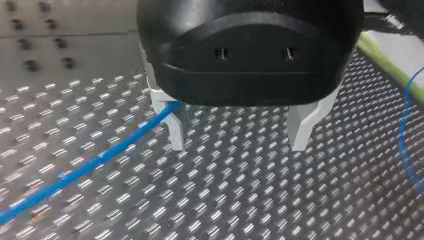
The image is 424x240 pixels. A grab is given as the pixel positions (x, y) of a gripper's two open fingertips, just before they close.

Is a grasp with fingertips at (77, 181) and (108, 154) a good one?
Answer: No

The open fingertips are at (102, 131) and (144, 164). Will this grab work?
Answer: Yes

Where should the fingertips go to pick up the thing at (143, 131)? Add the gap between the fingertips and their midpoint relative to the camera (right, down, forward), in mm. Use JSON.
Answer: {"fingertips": [[93, 147], [118, 171]], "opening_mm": 28, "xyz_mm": [-84, 23, 233]}

